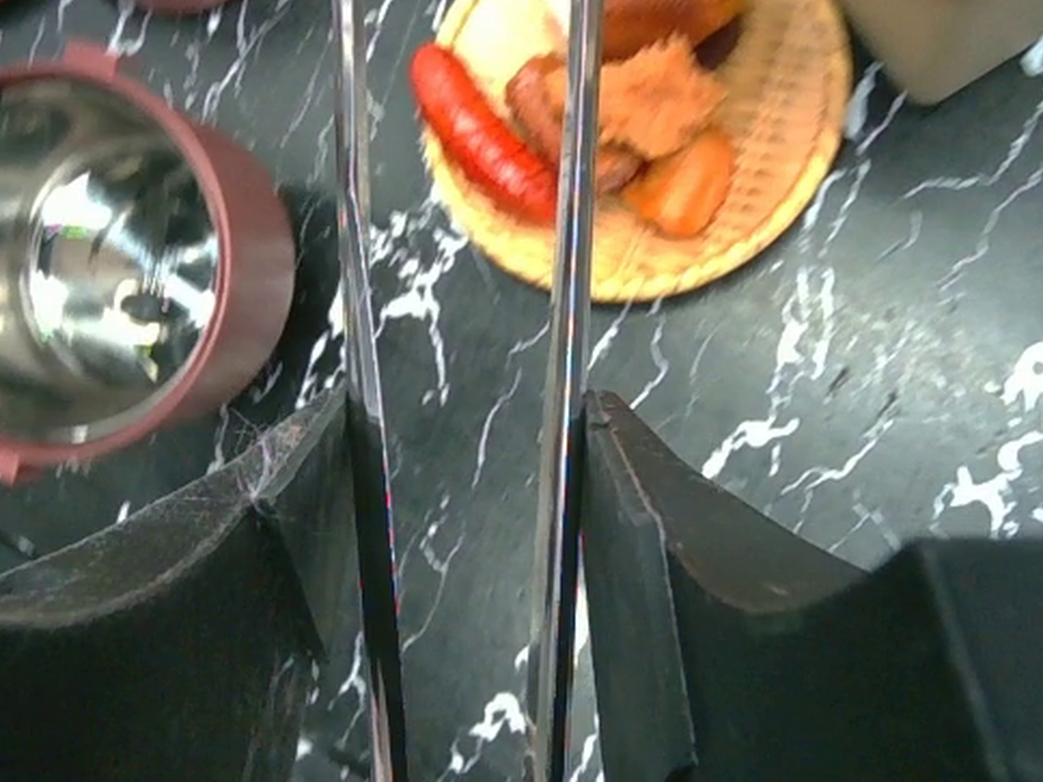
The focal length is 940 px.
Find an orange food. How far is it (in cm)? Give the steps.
Pixel: (679, 190)
Opposite edges: (649, 224), (733, 146)
Apparent size = √((733 − 649)² + (224 − 146)²) = 115 px
True size ≈ 4.6 cm
Depth = focal length × true size / apparent size = 940 × 4.6 / 115 = 37.6 cm
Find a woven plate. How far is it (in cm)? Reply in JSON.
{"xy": [787, 72], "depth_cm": 37.9}
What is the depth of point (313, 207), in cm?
45.0
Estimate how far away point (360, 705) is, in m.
0.41
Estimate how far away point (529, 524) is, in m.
0.40
